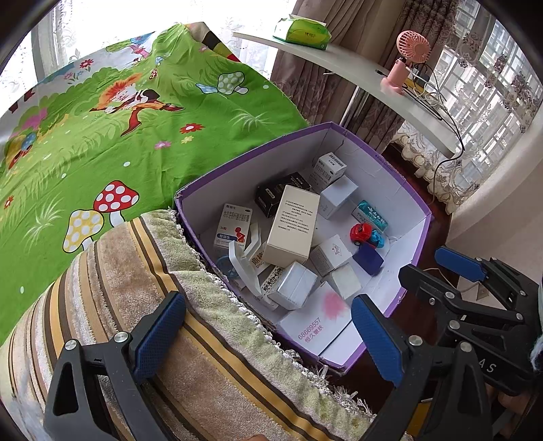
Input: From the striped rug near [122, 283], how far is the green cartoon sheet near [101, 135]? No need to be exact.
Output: approx. 0.31 m
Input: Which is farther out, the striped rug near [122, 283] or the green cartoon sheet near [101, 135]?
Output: the green cartoon sheet
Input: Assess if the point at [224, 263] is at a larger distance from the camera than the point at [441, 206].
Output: no
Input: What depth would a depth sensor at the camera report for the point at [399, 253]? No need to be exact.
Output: approx. 0.29 m
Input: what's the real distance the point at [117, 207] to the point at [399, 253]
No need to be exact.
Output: approx. 0.40 m
